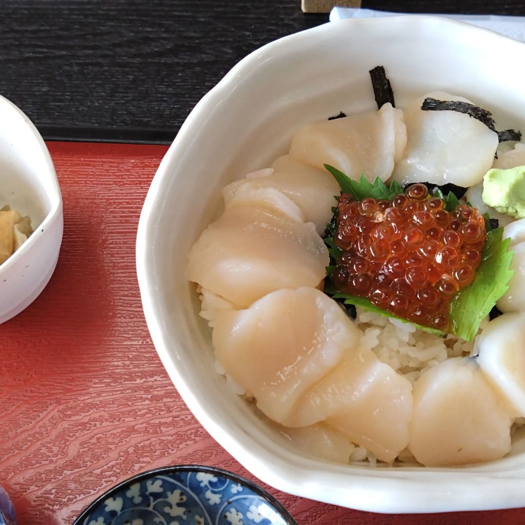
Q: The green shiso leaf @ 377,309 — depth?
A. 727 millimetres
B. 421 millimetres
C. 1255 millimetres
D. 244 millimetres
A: D
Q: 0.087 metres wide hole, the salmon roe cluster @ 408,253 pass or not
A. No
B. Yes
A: B
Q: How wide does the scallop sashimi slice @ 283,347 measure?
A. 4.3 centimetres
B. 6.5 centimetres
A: A
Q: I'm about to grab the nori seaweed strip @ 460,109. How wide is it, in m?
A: 0.004 metres
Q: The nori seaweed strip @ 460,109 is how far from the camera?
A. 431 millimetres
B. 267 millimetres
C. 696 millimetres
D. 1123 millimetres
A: B
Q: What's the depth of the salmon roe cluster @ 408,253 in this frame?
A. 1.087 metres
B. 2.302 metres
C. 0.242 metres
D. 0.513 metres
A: C
